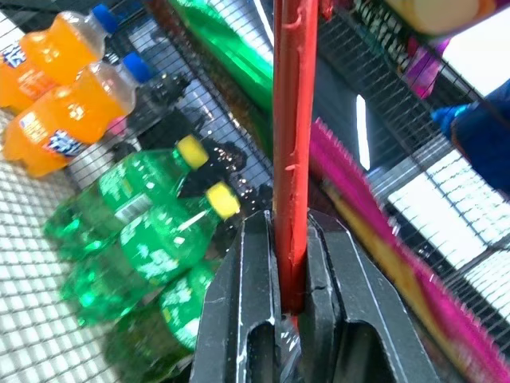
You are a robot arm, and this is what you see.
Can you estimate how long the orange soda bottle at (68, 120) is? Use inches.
5.8
